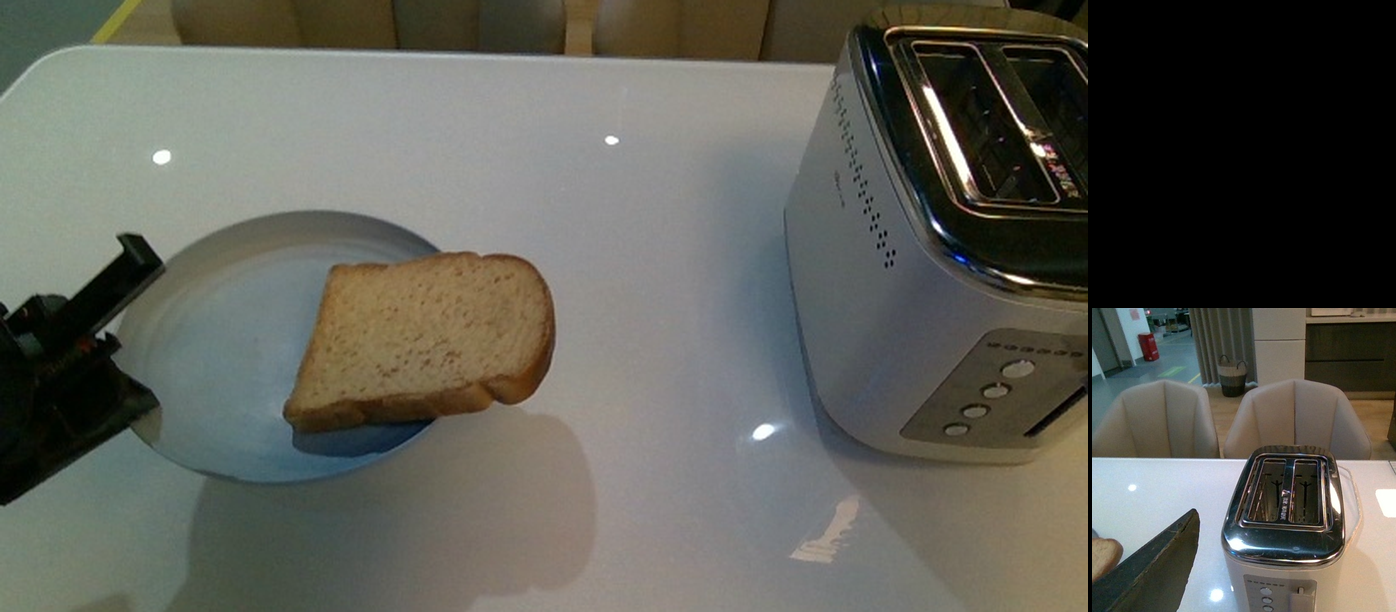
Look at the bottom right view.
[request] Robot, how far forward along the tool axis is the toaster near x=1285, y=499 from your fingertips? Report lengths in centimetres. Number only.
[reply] 19.8
